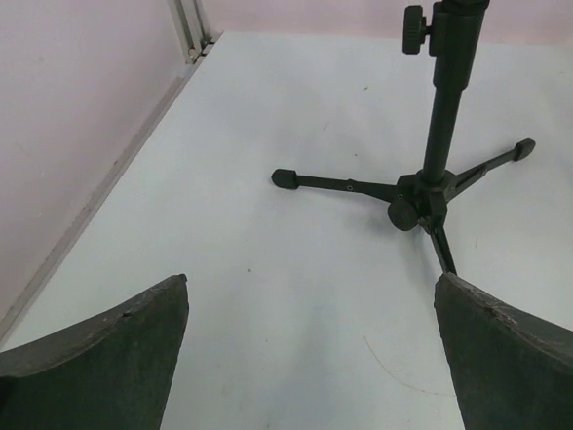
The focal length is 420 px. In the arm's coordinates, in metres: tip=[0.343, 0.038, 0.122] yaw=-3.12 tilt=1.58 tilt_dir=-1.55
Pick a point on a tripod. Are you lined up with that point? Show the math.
Tripod: at (423, 191)
Going straight down, the gripper lands at: (328, 399)
Error right in the image ~ 0.068 m
Error up in the image ~ 0.116 m
Image right, in the arm's axes = (cos(yaw), sin(yaw)) = (cos(-3.12), sin(-3.12)) = (-1.000, -0.022)
Image up, in the arm's axes = (-sin(yaw), cos(yaw)) = (0.022, -1.000)
Move = error right * image right + error up * image up = 0.068 * (-1.000, -0.022) + 0.116 * (0.022, -1.000) = (-0.065, -0.117) m
Target = tip + move = (0.343, 0.038) + (-0.065, -0.117) = (0.278, -0.079) m
Distance to move = sqrt((-0.065)**2 + (-0.117)**2) = 0.134 m
Lined up (within 0.02 m)? 0.134 >= 0.02, so no
